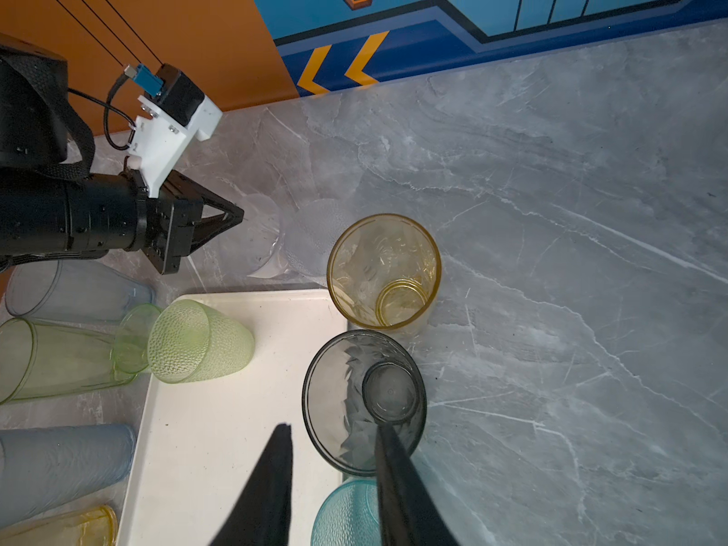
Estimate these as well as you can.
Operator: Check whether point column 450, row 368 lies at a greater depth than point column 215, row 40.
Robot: no
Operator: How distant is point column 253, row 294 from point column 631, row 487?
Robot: approx. 40 centimeters
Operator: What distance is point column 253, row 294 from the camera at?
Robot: approx. 39 centimeters
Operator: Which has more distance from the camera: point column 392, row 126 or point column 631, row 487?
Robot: point column 392, row 126
